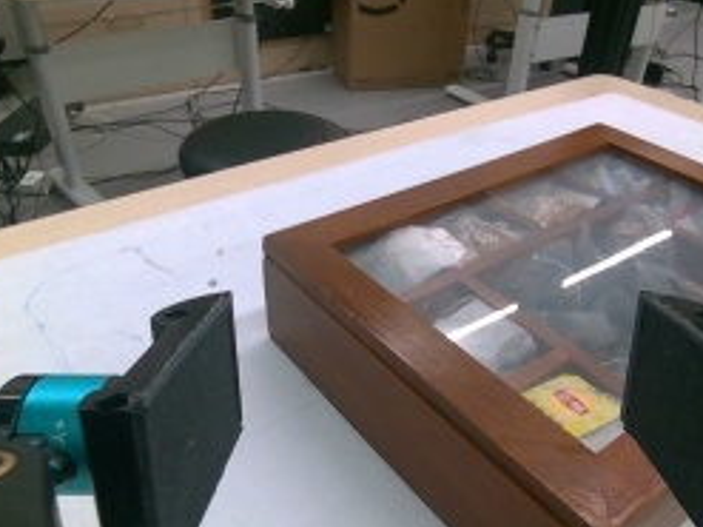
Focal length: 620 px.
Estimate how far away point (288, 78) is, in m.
2.746
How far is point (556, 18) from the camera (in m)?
2.081
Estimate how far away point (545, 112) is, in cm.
62.0
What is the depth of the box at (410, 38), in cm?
265.6
